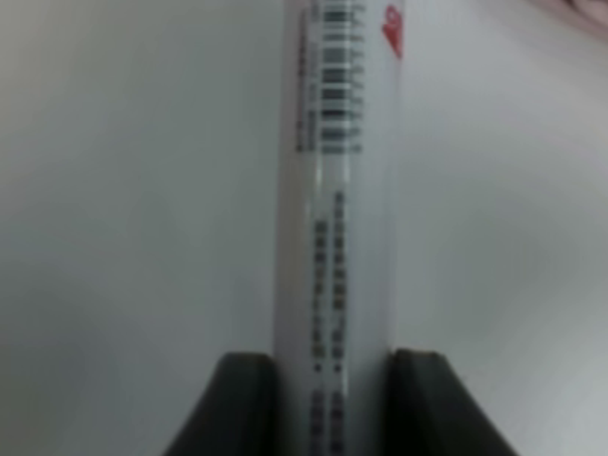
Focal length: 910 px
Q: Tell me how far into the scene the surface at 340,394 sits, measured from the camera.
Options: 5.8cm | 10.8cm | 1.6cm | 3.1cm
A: 10.8cm
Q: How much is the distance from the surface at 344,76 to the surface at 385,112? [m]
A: 0.007m.
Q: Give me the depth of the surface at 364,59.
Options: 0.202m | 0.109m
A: 0.109m
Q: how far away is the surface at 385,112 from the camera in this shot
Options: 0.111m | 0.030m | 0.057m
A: 0.111m
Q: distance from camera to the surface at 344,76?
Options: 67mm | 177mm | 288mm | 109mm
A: 109mm
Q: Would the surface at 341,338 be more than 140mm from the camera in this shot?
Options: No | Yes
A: No
